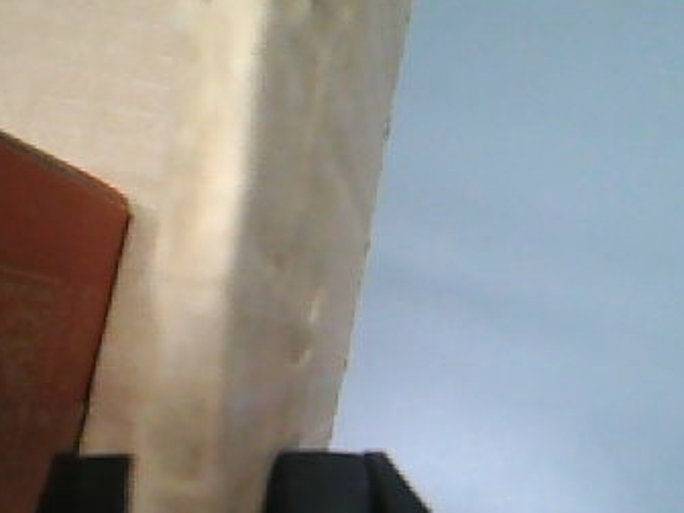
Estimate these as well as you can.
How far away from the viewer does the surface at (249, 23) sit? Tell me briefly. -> Looks like 0.095m.
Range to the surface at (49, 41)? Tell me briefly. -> 0.271m, roughly.
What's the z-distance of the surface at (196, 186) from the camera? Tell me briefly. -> Looks like 0.095m.
